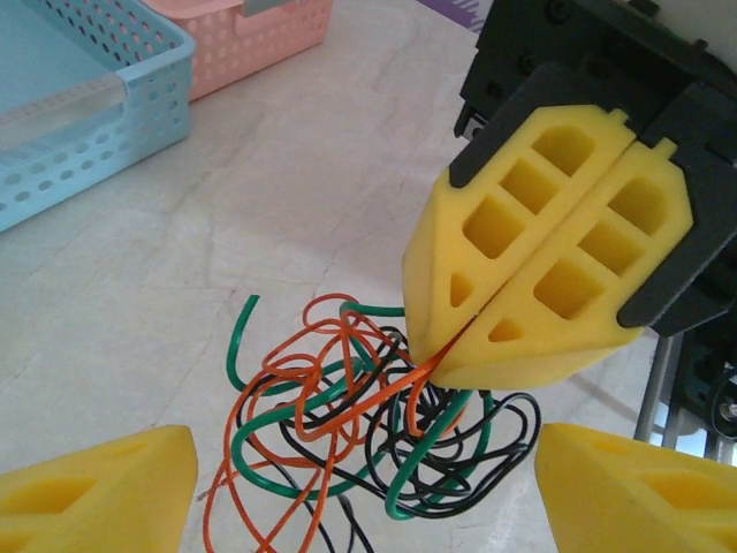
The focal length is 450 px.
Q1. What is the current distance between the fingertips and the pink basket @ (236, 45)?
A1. Approx. 38.5 cm.

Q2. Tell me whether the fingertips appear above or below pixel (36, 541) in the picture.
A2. Above.

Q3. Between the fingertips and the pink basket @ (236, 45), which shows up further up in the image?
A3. The pink basket @ (236, 45).

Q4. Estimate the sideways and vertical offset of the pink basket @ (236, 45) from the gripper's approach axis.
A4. 10.6 cm to the left / 8.3 cm up.

